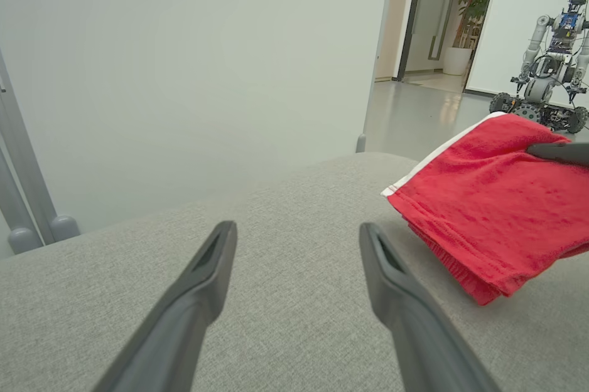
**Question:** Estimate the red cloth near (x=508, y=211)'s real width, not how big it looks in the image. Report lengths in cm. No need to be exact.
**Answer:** Looks like 13 cm.

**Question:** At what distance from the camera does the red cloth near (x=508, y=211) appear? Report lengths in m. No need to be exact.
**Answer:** Around 0.24 m.

